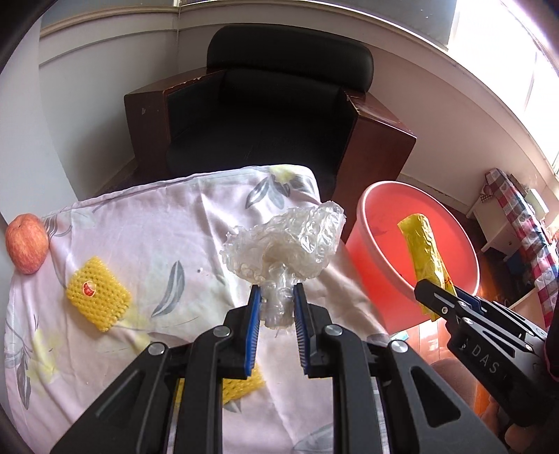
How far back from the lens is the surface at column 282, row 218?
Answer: 5.4 inches
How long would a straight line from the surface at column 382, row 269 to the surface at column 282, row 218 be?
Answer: 5.2 inches
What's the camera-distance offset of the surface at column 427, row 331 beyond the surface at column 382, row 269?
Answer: 17.9 inches
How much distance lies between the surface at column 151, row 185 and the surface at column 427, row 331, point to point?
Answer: 39.1 inches
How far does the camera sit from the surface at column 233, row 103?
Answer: 33.0 inches
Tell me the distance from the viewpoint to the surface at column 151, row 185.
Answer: 10.0 inches
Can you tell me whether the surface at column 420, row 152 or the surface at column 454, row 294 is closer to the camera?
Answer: The surface at column 454, row 294
